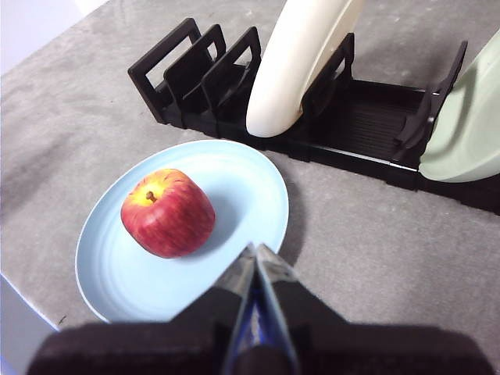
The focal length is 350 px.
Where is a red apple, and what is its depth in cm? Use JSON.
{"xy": [167, 212], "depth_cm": 25.7}
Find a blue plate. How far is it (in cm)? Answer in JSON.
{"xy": [127, 284], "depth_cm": 30.8}
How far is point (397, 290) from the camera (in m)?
0.258
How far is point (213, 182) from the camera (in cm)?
36.2
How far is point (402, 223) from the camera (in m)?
0.290
